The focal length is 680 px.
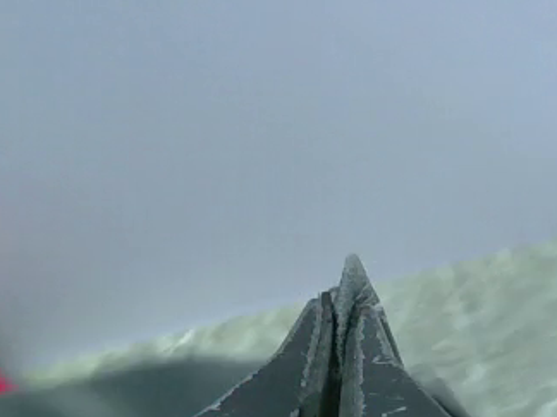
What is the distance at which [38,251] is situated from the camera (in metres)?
0.614

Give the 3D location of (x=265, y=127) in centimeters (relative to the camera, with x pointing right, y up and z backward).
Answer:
(-1.0, 7.0, -59.9)

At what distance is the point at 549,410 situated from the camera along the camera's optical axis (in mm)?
711

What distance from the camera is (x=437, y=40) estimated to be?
0.592m

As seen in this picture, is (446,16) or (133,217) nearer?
(446,16)

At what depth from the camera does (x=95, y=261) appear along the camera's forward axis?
2.125ft

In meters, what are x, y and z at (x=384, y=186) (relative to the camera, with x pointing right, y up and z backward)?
(0.113, 0.024, -0.713)

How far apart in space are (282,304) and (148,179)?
26.4cm

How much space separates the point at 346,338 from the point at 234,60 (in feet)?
1.466

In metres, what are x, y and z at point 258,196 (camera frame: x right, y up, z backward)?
(-0.017, 0.011, -0.659)

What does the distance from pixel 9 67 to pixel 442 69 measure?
36.0cm

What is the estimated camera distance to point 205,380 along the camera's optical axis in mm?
710

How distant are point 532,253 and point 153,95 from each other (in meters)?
0.577

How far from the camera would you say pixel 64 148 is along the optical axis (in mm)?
547

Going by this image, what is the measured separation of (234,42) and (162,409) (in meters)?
0.370

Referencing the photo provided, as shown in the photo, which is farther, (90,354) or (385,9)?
(90,354)

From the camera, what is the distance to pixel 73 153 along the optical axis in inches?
21.82

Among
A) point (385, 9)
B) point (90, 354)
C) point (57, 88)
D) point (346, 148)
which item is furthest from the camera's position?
point (90, 354)

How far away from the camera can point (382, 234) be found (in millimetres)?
772

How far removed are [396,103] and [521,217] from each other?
320mm

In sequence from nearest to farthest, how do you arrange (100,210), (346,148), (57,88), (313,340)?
1. (313,340)
2. (57,88)
3. (100,210)
4. (346,148)

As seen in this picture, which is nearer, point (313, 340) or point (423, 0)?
point (313, 340)

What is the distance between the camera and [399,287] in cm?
82.1
